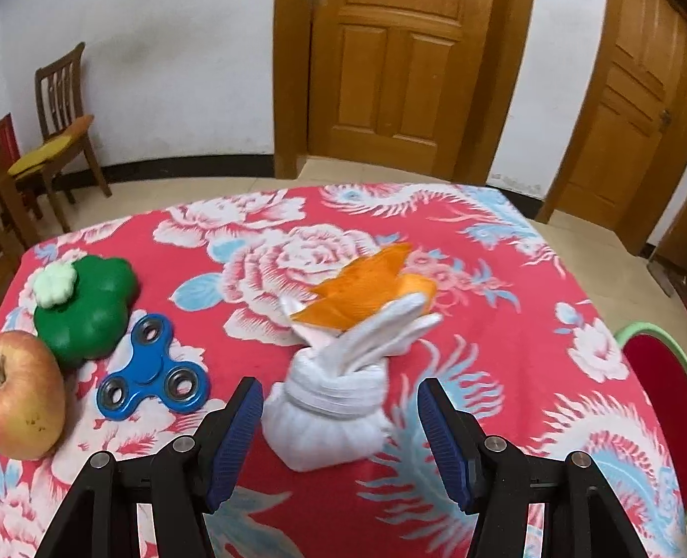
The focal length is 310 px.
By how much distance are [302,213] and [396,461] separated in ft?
0.67

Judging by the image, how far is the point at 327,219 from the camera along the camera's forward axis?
255 millimetres

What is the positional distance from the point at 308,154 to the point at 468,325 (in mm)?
1579

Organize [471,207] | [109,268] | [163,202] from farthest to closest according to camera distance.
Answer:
[163,202], [471,207], [109,268]

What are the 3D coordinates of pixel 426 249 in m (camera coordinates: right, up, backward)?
(0.065, 0.024, -0.237)

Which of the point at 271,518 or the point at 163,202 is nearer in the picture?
the point at 271,518

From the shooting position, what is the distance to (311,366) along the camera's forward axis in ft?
0.36

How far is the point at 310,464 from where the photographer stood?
4.30 inches

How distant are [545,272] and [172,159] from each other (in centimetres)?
166.1

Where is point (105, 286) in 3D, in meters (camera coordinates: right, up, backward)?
(-0.158, -0.001, -0.160)

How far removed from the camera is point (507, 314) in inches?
7.67

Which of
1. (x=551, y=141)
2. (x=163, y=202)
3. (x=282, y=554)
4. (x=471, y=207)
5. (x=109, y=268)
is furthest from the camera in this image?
(x=163, y=202)

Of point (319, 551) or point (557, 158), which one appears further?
point (557, 158)

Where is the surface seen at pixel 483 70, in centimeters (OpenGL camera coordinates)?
(62.4, 96.0, -105.7)

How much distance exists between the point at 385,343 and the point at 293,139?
1.43 meters

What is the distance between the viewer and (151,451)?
0.381 feet

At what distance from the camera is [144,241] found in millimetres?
228

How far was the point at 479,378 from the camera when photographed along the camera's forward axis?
15.9 cm

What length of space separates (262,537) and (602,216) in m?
2.28

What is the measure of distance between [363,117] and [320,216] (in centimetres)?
137.9

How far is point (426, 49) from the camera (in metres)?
1.08

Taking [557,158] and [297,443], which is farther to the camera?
[557,158]

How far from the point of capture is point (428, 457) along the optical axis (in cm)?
12.8
